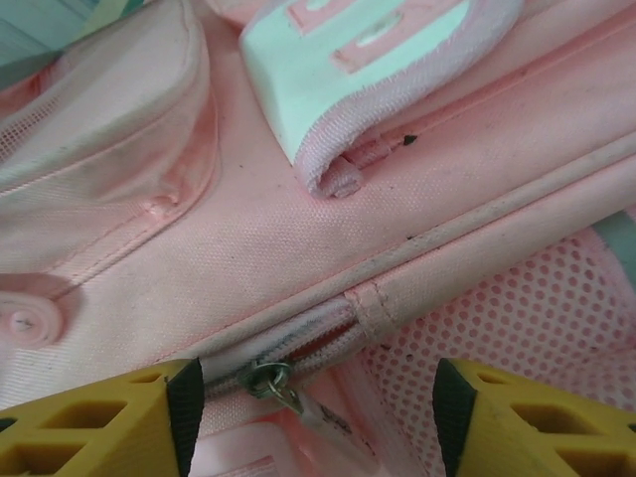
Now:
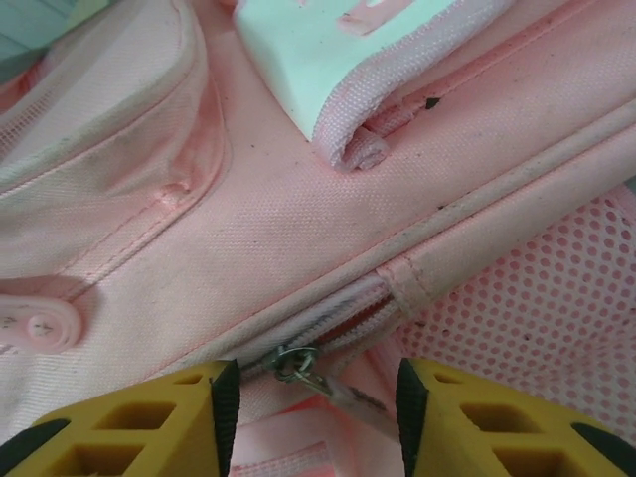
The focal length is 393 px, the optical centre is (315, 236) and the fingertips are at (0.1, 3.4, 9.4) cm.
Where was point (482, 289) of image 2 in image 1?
[448, 317]
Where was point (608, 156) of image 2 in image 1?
[569, 201]
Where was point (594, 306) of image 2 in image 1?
[556, 342]
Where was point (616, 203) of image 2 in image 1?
[582, 243]
